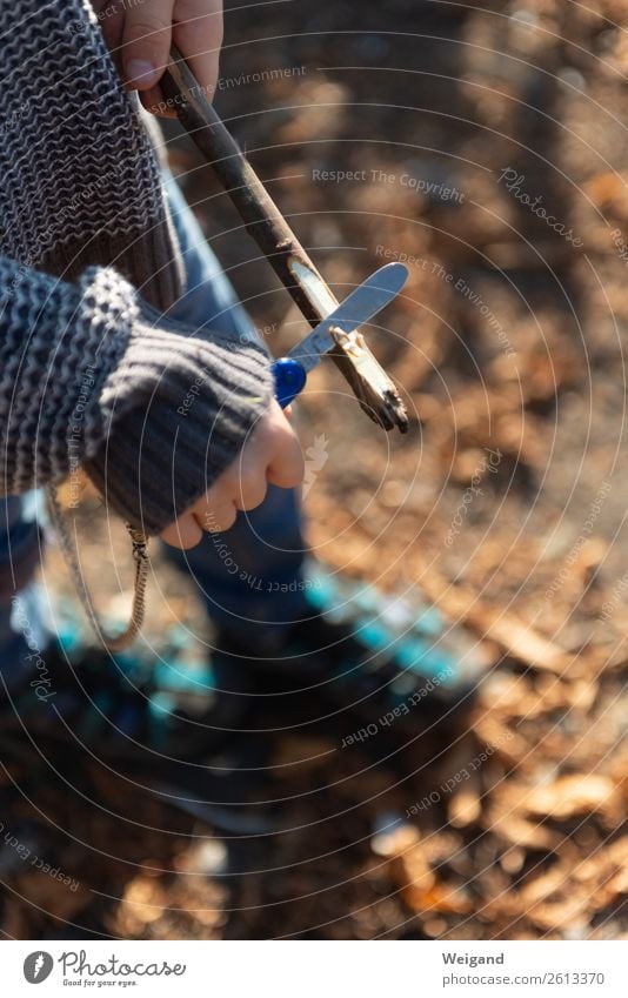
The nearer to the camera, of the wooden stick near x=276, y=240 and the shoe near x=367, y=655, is the wooden stick.
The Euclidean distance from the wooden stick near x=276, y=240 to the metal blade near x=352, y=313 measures 6.1 centimetres.
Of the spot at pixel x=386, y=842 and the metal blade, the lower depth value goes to the metal blade.
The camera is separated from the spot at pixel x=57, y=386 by 60.6 centimetres.
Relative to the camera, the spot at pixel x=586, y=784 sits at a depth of 82.9 centimetres.
